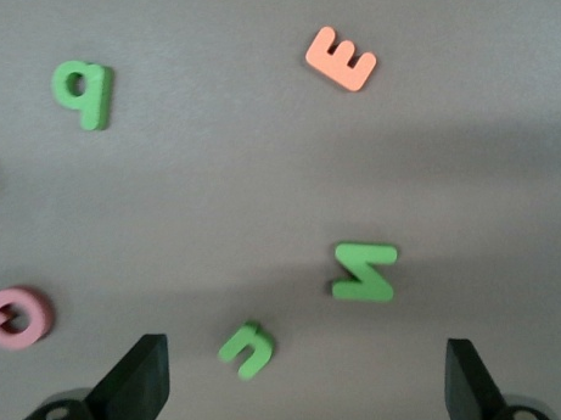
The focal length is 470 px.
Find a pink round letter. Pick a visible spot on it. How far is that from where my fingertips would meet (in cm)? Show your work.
Where the fingertips would meet: at (307, 361), depth ≈ 16.4 cm
Pink round letter: at (12, 317), depth ≈ 25.0 cm
Forward = object depth − fingertip depth = 25.0 − 16.4 = 8.6 cm
Right of the fingertips ≈ -16.3 cm
Down from the fingertips ≈ 1.0 cm
Straight-line distance = √(forward² + right² + down²) = √(8.6² + (-16.3)² + 1.0²) = 18.5 cm
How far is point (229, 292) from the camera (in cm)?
25.2
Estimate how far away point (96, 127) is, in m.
0.233
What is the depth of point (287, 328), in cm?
25.6
